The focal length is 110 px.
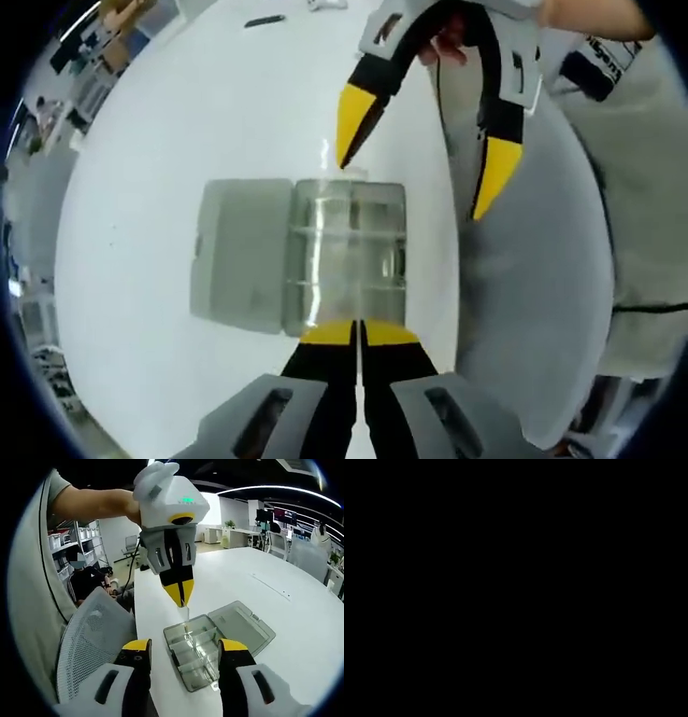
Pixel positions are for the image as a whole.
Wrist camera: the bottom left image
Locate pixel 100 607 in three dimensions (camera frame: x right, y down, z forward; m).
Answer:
(-0.228, 0.050, 0.261)

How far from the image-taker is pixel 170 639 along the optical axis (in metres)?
0.270

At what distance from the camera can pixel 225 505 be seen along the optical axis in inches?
155.22

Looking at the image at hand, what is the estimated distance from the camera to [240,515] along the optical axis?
4301mm

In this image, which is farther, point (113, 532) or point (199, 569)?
point (113, 532)

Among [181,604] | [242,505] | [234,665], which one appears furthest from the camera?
[242,505]

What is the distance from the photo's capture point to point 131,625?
34.6 cm

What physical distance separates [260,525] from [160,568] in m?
4.559

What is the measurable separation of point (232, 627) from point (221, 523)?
18.071ft

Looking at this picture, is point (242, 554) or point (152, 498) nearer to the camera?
point (152, 498)

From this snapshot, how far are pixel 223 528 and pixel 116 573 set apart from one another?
4.033 meters

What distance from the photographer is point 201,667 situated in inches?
8.09

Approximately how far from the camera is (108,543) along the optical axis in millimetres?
3466

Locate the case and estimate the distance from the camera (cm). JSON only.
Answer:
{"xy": [196, 647], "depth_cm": 25.3}

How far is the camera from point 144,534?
0.437ft

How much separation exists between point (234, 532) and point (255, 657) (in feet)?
13.751

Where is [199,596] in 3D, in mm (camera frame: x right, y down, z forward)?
(70, 24, 427)

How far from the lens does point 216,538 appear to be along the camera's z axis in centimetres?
441.8
